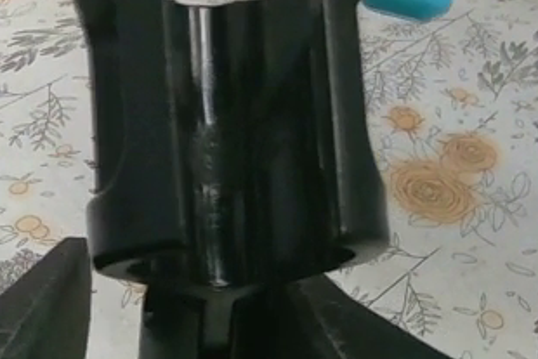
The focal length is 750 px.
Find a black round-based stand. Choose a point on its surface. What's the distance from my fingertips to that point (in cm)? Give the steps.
Where the fingertips would meet: pixel (178, 244), depth ~ 14.9 cm
Black round-based stand: pixel (223, 91), depth ~ 10.0 cm
Forward = object depth - fingertip depth = 10.0 - 14.9 = -4.9 cm
Right of the fingertips ~ 0.7 cm
Down from the fingertips ~ -2.7 cm
Distance = sqrt(forward**2 + right**2 + down**2) = sqrt((-4.9)**2 + 0.7**2 + (-2.7)**2) = 5.6 cm
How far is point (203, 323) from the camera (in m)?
0.111
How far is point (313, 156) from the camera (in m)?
0.098
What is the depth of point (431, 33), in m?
0.478
